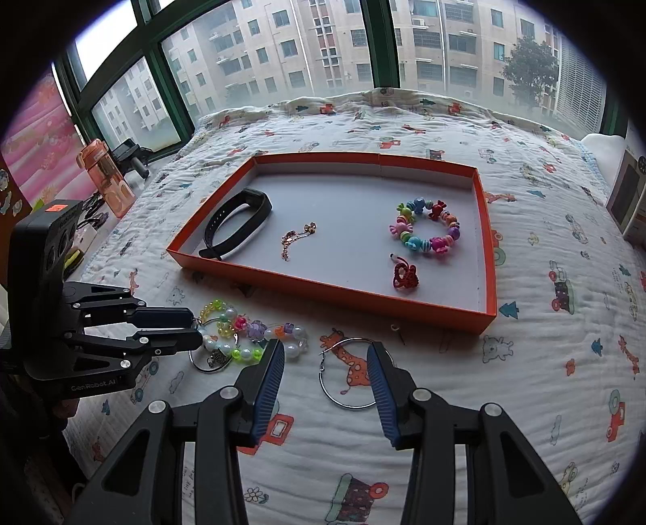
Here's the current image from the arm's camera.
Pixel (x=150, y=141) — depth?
Pixel (x=150, y=141) sits about 67 cm away.
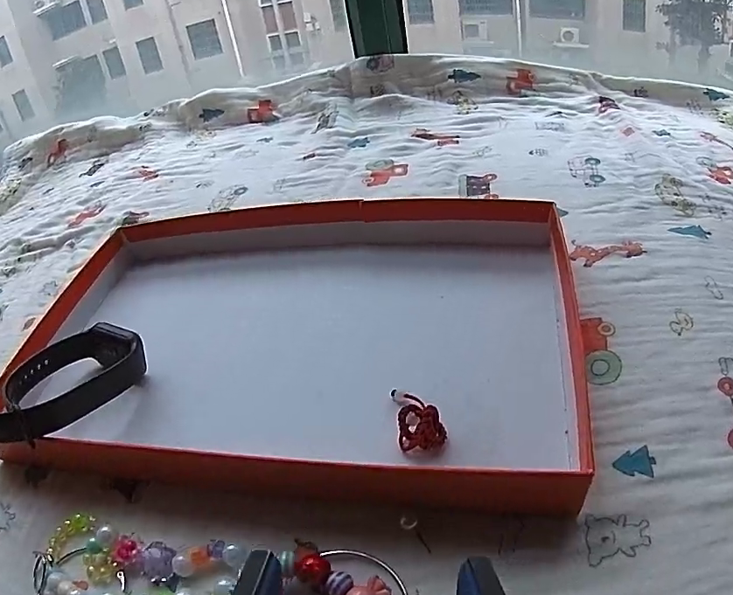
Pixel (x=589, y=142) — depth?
Pixel (x=589, y=142) sits about 43 cm away.
